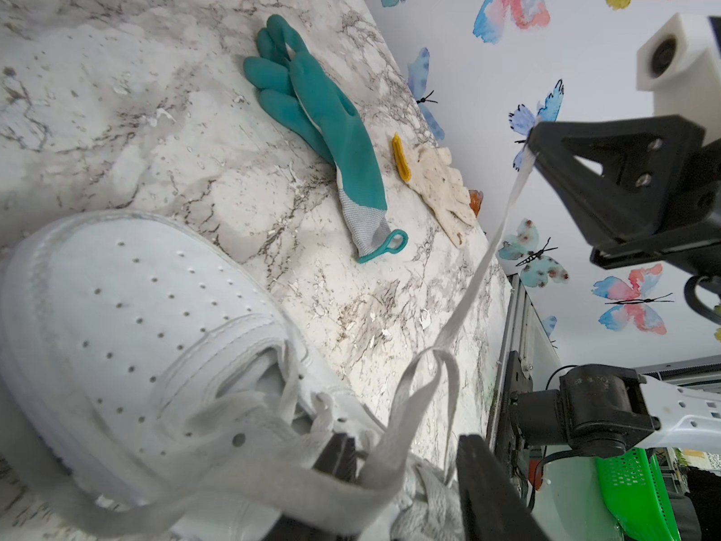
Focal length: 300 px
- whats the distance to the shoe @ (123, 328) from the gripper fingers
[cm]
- The Euclidean distance from the gripper fingertips to the shoe @ (123, 328) is 10.0 cm.
